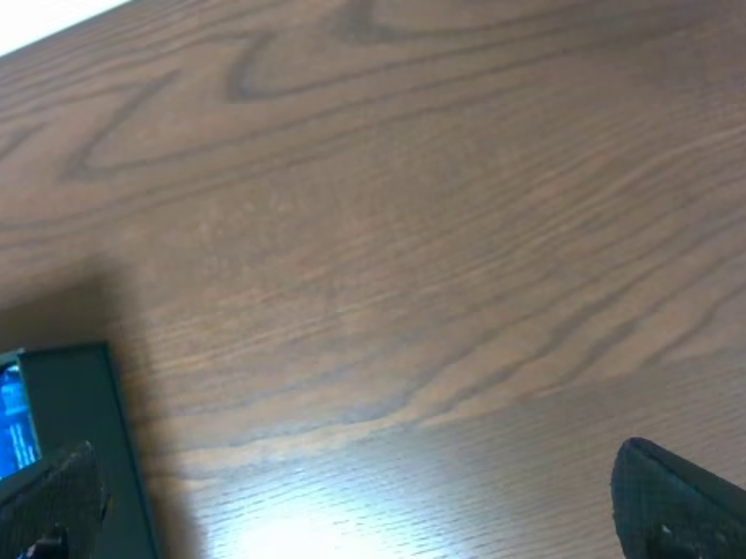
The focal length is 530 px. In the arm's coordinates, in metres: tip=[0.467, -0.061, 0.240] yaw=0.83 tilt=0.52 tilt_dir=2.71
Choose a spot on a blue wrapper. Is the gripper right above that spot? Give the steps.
Blue wrapper: at (2, 403)
Spot straight below the gripper: (416, 370)
Offset right in the image ≈ -0.242 m
Offset up in the image ≈ -0.020 m
Image right, in the arm's axes = (cos(yaw), sin(yaw)) = (cos(0.83), sin(0.83)) = (0.675, 0.738)
Image up, in the arm's axes = (-sin(yaw), cos(yaw)) = (-0.738, 0.675)
Move = offset right × image right + offset up × image up = -0.242 × (0.675, 0.738) + (-0.020) × (-0.738, 0.675) = (-0.149, -0.192) m
Target = tip + move = (0.467, -0.061) + (-0.149, -0.192) = (0.318, -0.253) m
Length of the move = √((-0.149)² + (-0.192)²) = 0.243 m
Lined up (within 0.02 m)? 0.243 ≥ 0.02, so no
